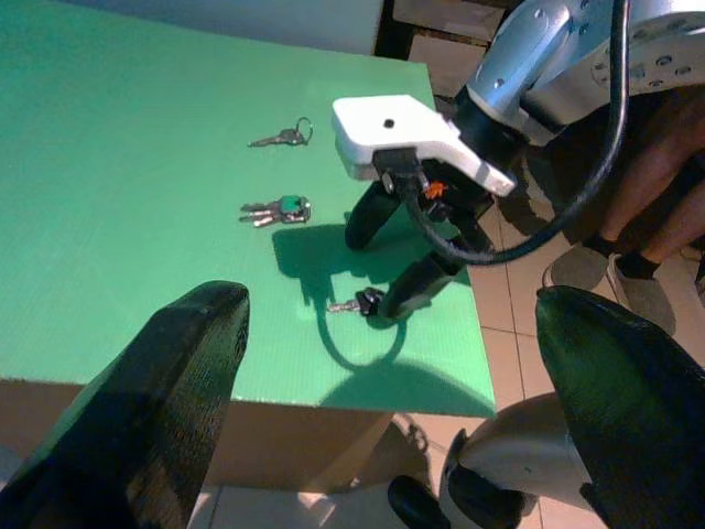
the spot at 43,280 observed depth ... 11 inches
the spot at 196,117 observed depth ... 16 inches
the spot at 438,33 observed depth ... 37 inches
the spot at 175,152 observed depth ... 15 inches
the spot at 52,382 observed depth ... 9 inches
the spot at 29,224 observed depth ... 12 inches
